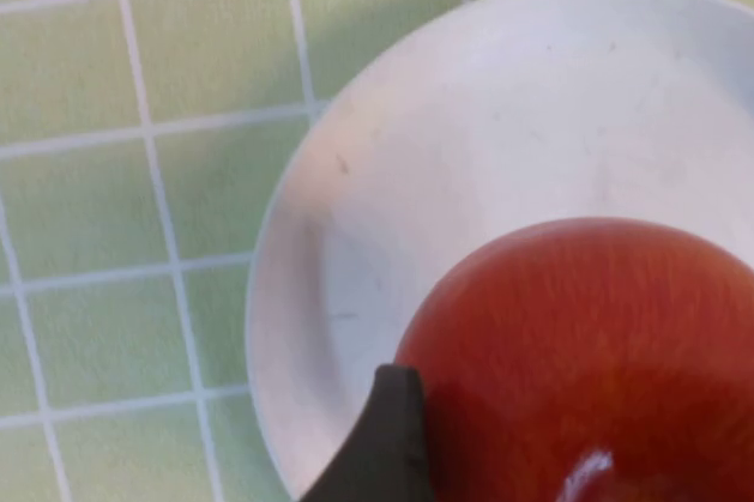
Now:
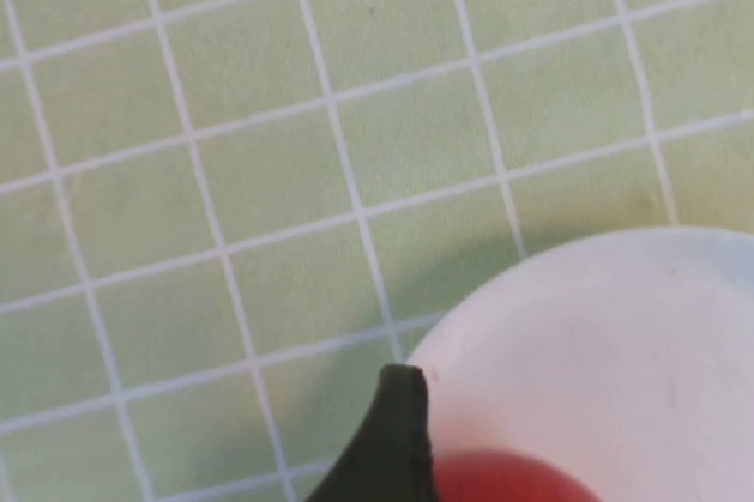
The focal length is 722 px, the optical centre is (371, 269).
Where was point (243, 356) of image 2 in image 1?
[137, 121]
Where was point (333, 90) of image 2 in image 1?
out of view
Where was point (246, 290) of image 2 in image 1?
[145, 39]
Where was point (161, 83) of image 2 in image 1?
out of view
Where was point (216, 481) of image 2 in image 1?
[96, 258]
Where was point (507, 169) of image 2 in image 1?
out of view
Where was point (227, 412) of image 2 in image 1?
[113, 182]
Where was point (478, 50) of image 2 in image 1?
out of view
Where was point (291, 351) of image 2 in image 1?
[194, 119]
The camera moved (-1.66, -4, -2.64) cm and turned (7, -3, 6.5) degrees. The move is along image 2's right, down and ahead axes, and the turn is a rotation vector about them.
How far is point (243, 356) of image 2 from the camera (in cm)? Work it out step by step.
Same point in image 1: (137, 121)
Lens distortion: small
Corrected for the turn = (137, 121) rotated by (-7, 3, -6.5) degrees = (171, 237)
Shift in y = 237 - 356 = -119 px
Pixels from centre = 237 - 269 = -32 px
Depth = (focal length × move down - pixels from centre × move ahead) / shift = (722 × (-4) - (-32) × (-2.64)) / (-119) = (-2888 - 84.48) / (-119) = -2972.48 / (-119) = 25.0 cm
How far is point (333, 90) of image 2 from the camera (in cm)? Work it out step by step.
Same point in image 1: out of view, so can't triangulate
Depth ≈ 24.1 cm
